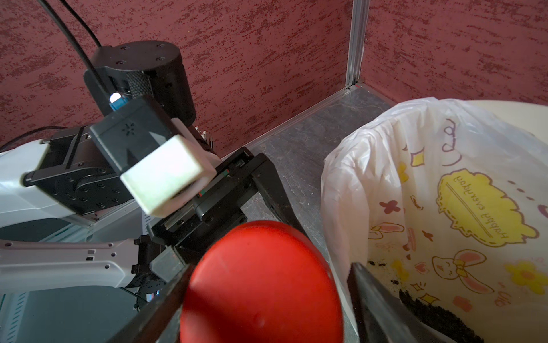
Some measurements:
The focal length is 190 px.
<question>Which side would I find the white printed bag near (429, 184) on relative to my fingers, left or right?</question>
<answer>It's right for the white printed bag near (429, 184).</answer>
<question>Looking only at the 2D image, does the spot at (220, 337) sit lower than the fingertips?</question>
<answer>Yes.</answer>
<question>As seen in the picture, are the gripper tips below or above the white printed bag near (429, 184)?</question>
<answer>In the picture, the gripper tips are below the white printed bag near (429, 184).</answer>
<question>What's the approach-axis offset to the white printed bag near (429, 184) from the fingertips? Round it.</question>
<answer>Roughly 6 in.</answer>
